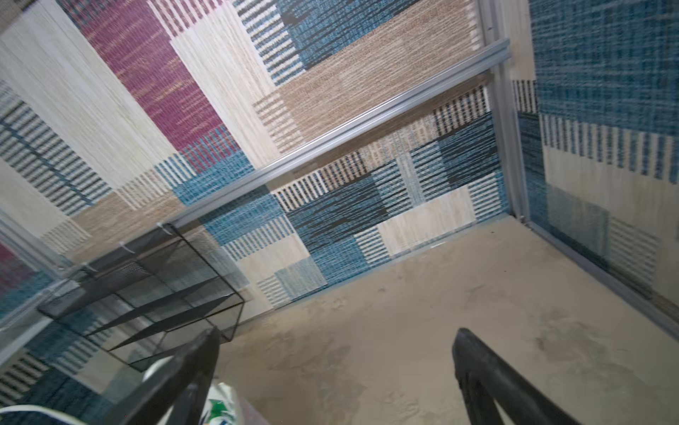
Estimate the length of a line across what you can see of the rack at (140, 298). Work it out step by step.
Real span ≈ 40.5 cm
Edge pixels: (105, 349), (204, 258)
Apparent span = √((204 − 105)² + (349 − 258)²) = 134 px
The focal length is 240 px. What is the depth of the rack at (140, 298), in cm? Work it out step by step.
Depth = focal length × real span / apparent span = 240 × 40.5 / 134 = 72.5 cm
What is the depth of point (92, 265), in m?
0.64
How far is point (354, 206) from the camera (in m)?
0.65
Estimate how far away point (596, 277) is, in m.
0.42
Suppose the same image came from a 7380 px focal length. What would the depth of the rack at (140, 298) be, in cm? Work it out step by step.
Depth = focal length × real span / apparent span = 7380 × 40.5 / 134 = 2230.5 cm
